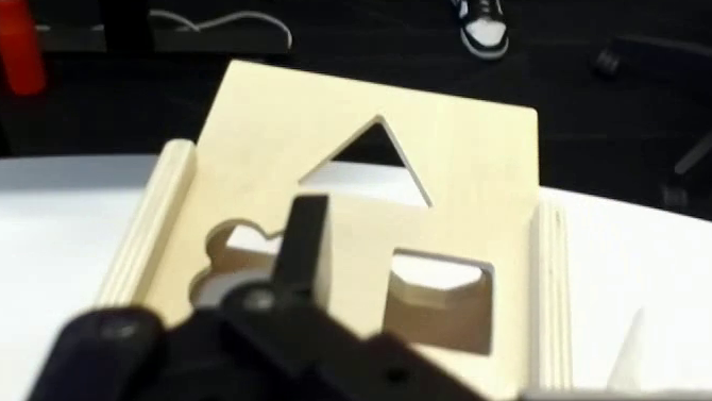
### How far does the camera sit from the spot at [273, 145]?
It's roughly 11.2in from the lens.

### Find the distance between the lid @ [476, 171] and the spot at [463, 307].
Looks like 2.1in.

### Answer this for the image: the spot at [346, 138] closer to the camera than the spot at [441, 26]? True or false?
true

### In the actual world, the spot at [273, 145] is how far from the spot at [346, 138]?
Best guess: 1.1in.

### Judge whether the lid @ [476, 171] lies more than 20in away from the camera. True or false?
false

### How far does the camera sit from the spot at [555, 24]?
That's 70.6in.

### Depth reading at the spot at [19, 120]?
Maybe 54.5in.

